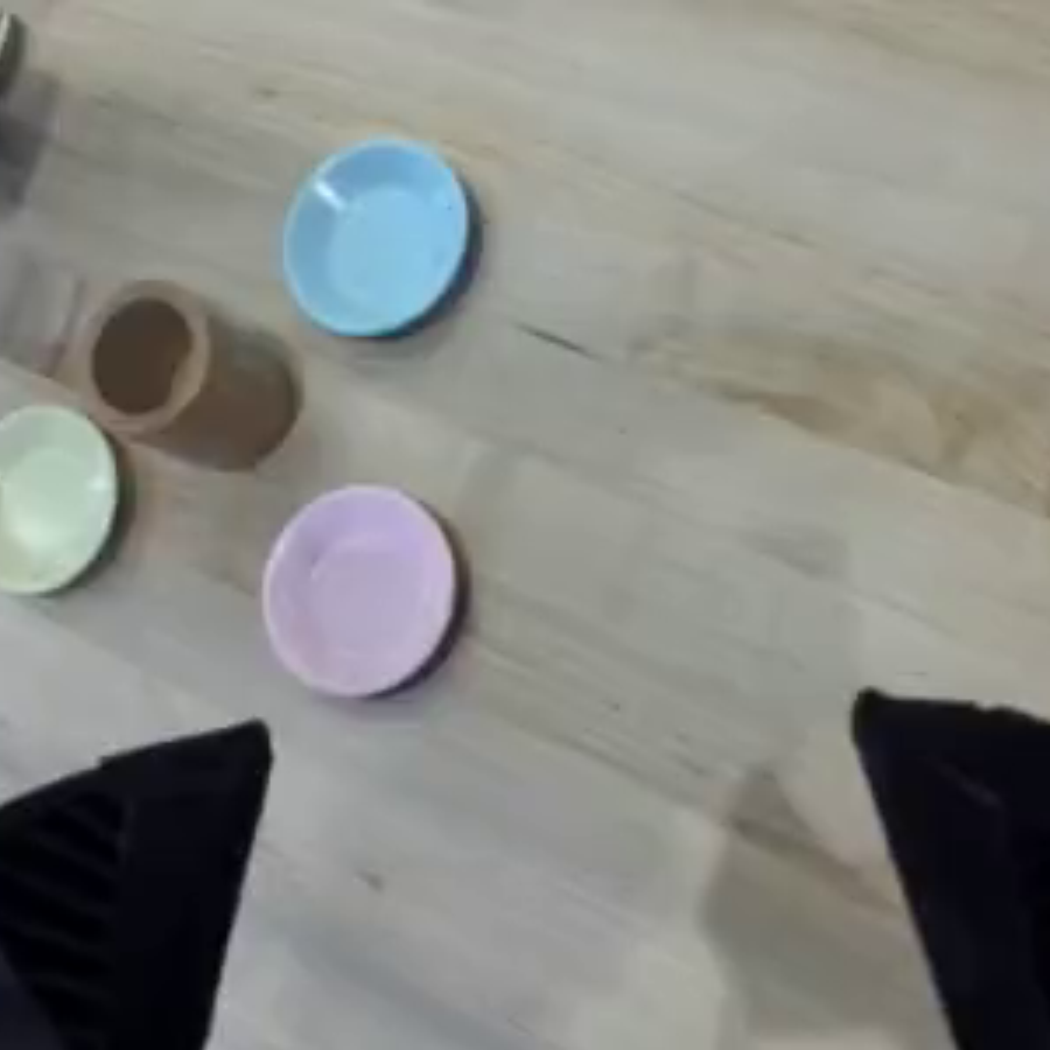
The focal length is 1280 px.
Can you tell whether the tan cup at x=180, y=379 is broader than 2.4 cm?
Yes
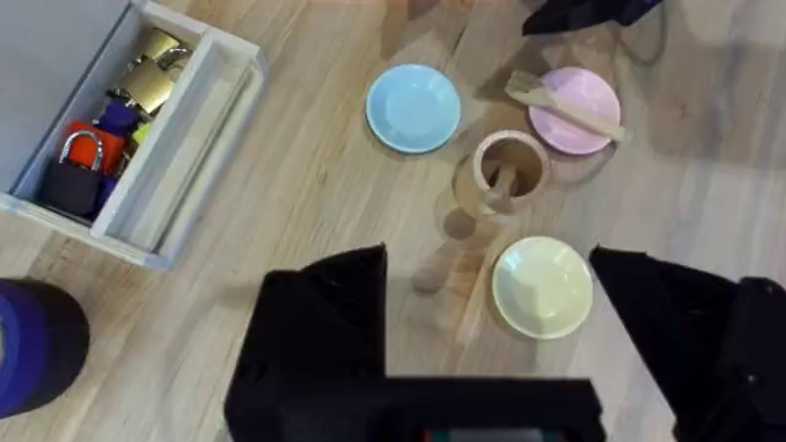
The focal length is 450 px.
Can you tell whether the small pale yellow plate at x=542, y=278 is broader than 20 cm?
No
